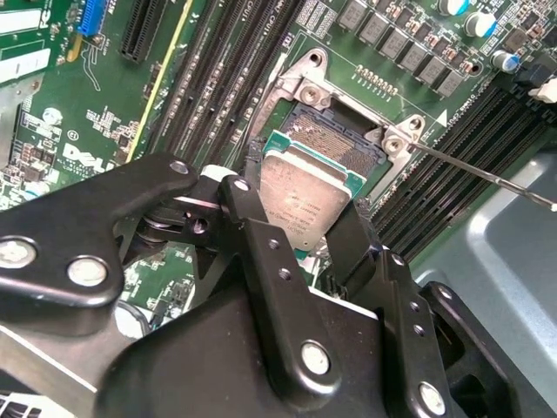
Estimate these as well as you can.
[request] the point at (186,144) further than 30 centimeters from cam
(yes/no)
[reply] No
[request] delta depth the cpu at pixel (300,196) vs the thin locking lever at pixel (487,177)? Use cm. Round it. Tell me briefly.
[reply] About 3 centimeters.
[request] How far into the scene is the point at (229,272), counting from the camera? Use cm. Round it. Tell me briefly.
[reply] Its depth is about 9 centimeters.
[request] For this image, determine the depth of the point at (259,68). Use cm. Round it. Tell me briefly.
[reply] 15 centimeters.
